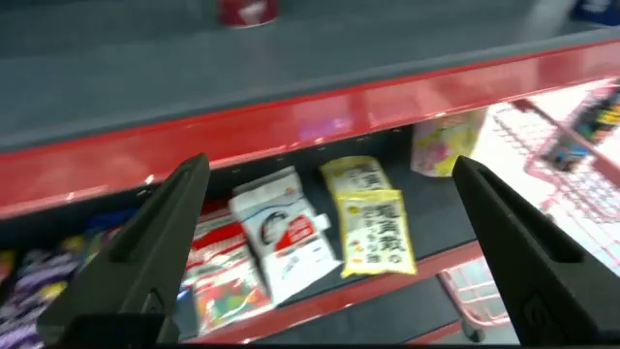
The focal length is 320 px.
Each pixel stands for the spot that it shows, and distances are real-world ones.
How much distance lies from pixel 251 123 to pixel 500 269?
193 millimetres

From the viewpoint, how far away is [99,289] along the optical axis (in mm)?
68

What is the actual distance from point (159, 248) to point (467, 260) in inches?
26.78

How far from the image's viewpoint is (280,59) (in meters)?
0.28

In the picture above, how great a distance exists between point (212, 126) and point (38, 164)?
11.8 cm

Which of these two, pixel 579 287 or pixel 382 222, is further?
pixel 382 222

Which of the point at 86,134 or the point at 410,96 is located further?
the point at 410,96

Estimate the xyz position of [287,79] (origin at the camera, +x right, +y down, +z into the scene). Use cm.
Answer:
(-1.9, -8.3, 25.4)

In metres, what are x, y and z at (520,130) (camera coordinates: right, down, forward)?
(0.442, -0.110, 0.660)

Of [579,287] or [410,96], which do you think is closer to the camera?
[579,287]

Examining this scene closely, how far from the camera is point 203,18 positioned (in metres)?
0.35

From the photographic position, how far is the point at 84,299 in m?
0.07

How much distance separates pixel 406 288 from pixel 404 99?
0.83 metres

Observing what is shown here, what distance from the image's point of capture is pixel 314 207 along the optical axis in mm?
672

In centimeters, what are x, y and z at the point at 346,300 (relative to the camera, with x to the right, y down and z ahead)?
(6.5, 21.5, 57.8)

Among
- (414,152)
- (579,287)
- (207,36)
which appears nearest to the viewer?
(579,287)

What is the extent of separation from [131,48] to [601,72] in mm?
472

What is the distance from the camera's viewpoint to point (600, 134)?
559 mm

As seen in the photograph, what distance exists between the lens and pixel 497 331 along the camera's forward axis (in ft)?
3.29

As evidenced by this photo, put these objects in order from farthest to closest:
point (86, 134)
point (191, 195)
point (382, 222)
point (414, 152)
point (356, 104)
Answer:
point (414, 152) > point (382, 222) > point (356, 104) > point (86, 134) > point (191, 195)

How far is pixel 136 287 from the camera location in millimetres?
70

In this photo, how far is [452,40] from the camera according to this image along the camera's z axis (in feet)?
0.97

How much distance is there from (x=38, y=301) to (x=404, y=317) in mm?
850
